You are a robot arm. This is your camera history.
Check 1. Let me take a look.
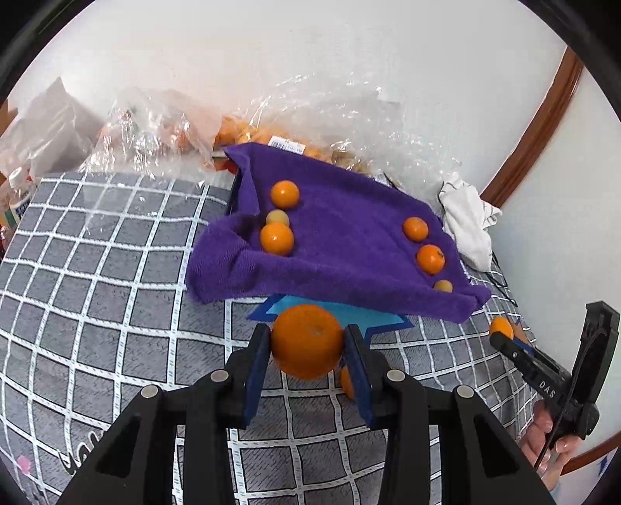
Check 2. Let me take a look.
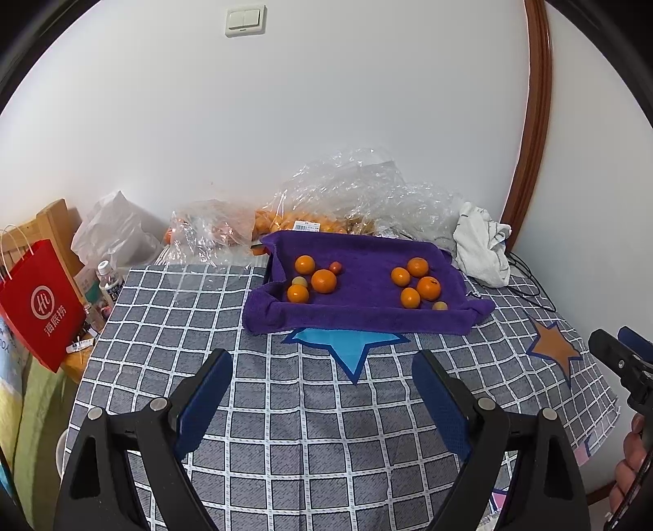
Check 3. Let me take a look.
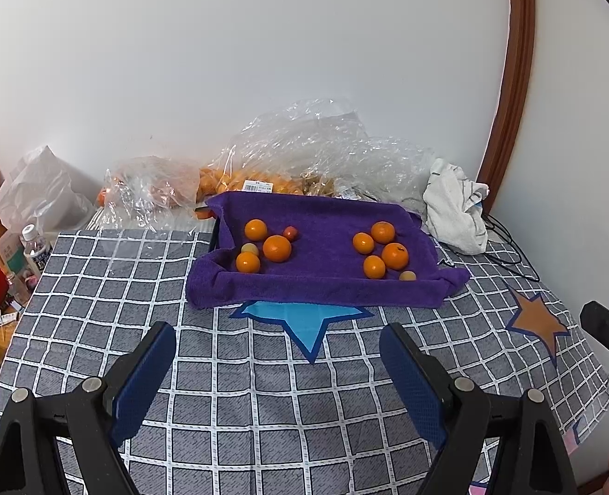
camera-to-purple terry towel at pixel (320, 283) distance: 34.2 cm
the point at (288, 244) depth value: 40.2 cm
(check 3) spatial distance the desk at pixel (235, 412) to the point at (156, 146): 55.0 cm
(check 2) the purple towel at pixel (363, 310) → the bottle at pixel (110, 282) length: 49.5 cm
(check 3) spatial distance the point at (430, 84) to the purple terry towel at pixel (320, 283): 54.5 cm
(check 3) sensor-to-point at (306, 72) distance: 50.1 cm
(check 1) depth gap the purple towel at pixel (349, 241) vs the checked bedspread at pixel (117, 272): 12.8 cm
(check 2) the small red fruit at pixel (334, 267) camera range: 43.1 cm
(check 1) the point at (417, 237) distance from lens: 33.8 cm
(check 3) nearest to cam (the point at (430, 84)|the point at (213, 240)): the point at (213, 240)
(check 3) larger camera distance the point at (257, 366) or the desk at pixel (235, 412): the point at (257, 366)
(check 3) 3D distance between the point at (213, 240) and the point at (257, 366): 18.6 cm
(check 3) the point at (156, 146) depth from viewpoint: 53.5 cm
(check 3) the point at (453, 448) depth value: 4.9 cm
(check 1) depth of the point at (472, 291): 27.3 cm
